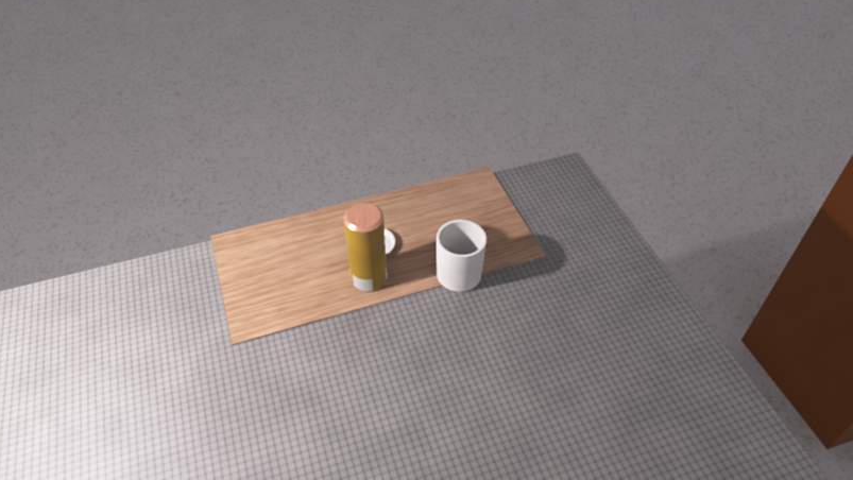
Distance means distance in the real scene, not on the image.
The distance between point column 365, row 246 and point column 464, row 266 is 14.0 cm.
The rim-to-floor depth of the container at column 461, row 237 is 7.4 cm.
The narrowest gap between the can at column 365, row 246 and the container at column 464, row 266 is 7.1 cm.
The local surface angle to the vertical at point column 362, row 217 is 90°.
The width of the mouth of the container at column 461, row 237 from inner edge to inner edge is 6.2 cm.
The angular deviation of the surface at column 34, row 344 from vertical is 90°.
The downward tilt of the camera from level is 48°.
